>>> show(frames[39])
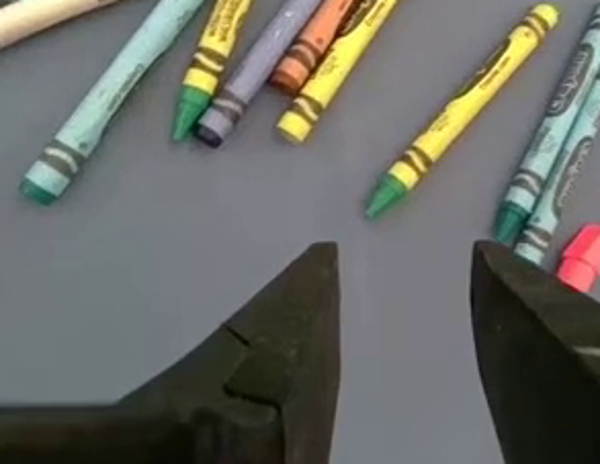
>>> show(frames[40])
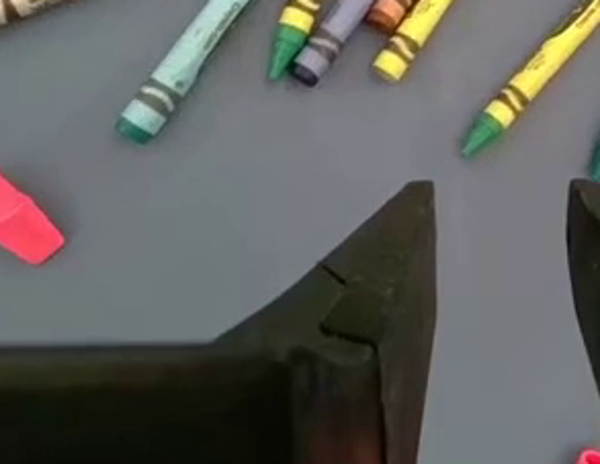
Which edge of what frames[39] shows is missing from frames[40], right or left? right
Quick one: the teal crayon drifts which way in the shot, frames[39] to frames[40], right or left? right
